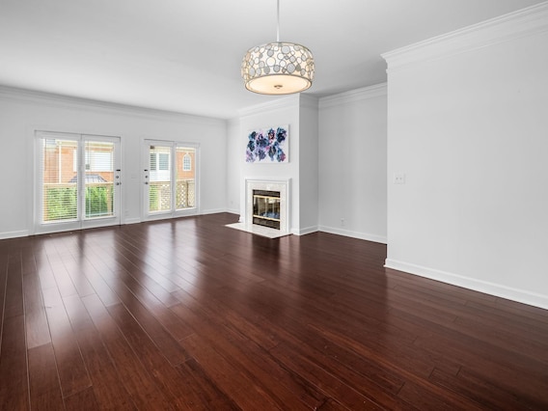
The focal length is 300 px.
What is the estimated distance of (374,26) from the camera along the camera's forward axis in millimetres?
3109

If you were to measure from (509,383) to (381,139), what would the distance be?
409 centimetres

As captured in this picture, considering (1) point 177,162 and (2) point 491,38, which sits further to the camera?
(1) point 177,162

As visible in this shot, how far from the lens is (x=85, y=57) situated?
12.5 feet

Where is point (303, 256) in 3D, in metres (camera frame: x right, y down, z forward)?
(0.43, 0.75, 4.46)

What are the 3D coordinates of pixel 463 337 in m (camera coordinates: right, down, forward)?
(1.45, 1.01, 2.34)

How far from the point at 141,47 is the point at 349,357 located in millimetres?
3932

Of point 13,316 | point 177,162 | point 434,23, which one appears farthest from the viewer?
point 177,162

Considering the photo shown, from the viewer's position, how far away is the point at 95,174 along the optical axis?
6298 millimetres

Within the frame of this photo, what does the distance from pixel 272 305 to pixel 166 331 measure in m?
0.97

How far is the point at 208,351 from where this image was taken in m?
2.07

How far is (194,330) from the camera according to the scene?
7.67 ft

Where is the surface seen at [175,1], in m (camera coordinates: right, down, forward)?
(-0.88, -1.80, 2.60)

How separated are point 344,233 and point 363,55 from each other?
126 inches

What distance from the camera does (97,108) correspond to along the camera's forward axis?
6.23 meters

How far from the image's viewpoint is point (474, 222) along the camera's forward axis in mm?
3277

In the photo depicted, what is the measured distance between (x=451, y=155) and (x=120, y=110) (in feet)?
21.2

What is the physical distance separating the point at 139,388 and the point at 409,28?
392cm

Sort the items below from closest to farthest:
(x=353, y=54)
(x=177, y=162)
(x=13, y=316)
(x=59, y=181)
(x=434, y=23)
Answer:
(x=13, y=316) < (x=434, y=23) < (x=353, y=54) < (x=59, y=181) < (x=177, y=162)

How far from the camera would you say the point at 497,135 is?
122 inches

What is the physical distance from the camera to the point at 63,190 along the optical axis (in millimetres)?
5905

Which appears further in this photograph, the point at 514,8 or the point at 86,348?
the point at 514,8

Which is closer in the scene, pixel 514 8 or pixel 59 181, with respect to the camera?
pixel 514 8
